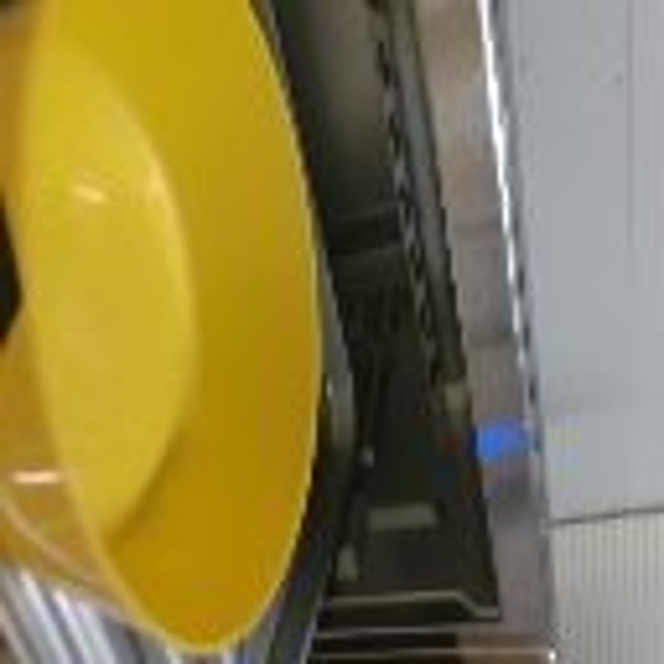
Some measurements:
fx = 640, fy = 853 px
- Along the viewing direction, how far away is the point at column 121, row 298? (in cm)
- 20.0 centimetres
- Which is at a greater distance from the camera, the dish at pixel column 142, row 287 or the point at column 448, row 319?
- The point at column 448, row 319
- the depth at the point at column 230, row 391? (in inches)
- 8.5 inches
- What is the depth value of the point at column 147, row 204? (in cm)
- 20.8 centimetres
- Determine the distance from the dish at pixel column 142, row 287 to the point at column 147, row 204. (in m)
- 0.020 metres
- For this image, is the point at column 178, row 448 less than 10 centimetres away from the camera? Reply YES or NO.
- NO
